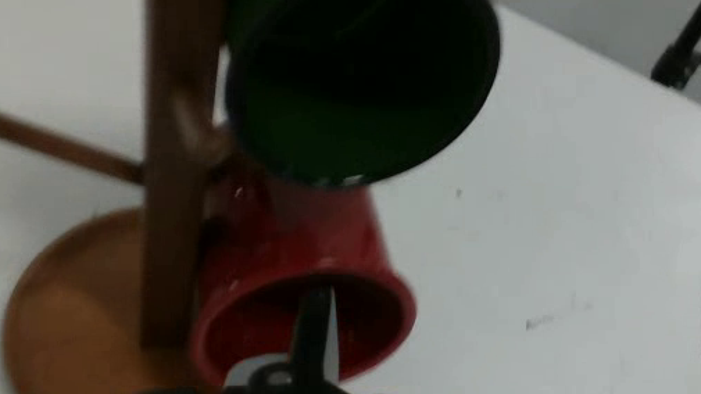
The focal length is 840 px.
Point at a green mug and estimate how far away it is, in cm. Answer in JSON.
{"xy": [365, 38], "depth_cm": 32.7}
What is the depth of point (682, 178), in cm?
63.2
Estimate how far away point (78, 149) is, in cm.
29.8
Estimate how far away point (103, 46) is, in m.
0.575
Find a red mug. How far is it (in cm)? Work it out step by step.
Location: (282, 239)
Edge pixels: (200, 269), (412, 297)
Span in the image = √((412 - 200)² + (297 - 269)²) = 214 px
Real span ≈ 9.5 cm
Depth = focal length × real span / span in the image = 840 × 9.5 / 214 = 37.3 cm
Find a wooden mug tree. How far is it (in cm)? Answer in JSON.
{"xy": [100, 308], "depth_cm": 44.0}
